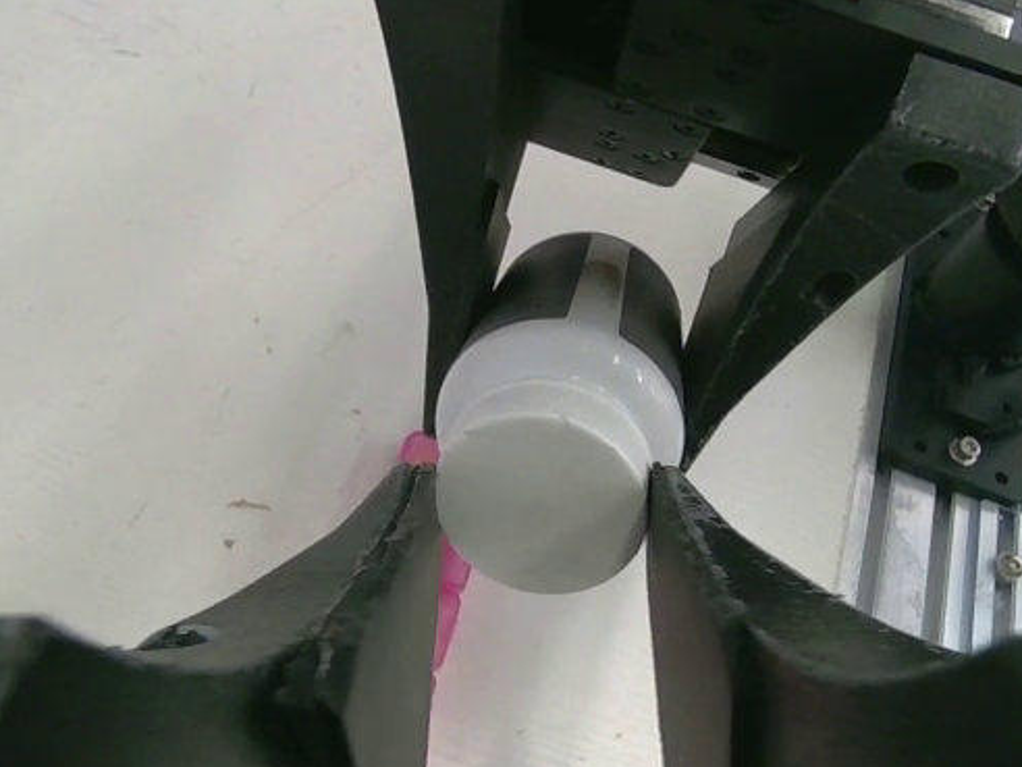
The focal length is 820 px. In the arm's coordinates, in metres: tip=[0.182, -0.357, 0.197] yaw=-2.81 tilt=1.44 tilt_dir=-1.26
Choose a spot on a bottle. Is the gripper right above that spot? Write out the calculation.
Bottle: at (557, 404)
Spot straight below the gripper: (547, 485)
Error right in the image ≈ -0.001 m
Error up in the image ≈ 0.007 m
Image right, in the arm's axes = (cos(yaw), sin(yaw)) = (cos(-2.81), sin(-2.81)) = (-0.946, -0.326)
Image up, in the arm's axes = (-sin(yaw), cos(yaw)) = (0.326, -0.946)
Move = error right · image right + error up · image up = -0.001 · (-0.946, -0.326) + 0.007 · (0.326, -0.946) = (0.003, -0.006) m
Goal = tip + move = (0.182, -0.357) + (0.003, -0.006) = (0.185, -0.363) m
Length of the move = √(0.003² + (-0.006)²) = 0.007 m
Lined up (within 0.02 m)? 0.007 < 0.02, so yes
